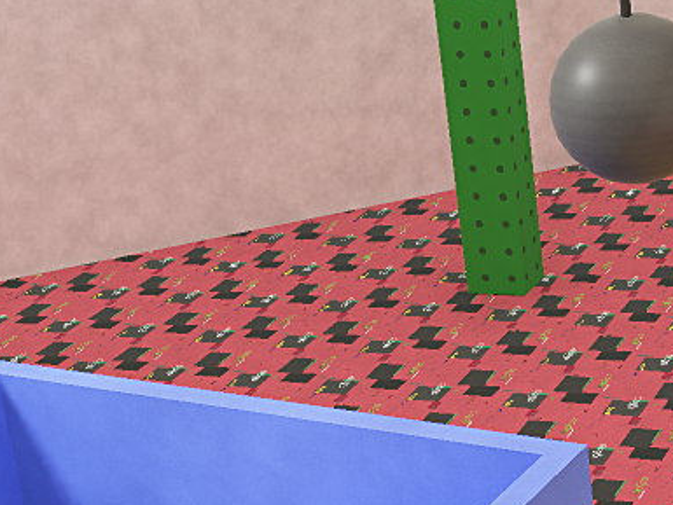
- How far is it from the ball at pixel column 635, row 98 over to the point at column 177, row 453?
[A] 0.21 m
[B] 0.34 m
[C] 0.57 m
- B
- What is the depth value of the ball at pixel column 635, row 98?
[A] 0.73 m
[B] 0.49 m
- B
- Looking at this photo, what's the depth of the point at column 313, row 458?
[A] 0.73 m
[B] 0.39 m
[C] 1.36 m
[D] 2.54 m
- A
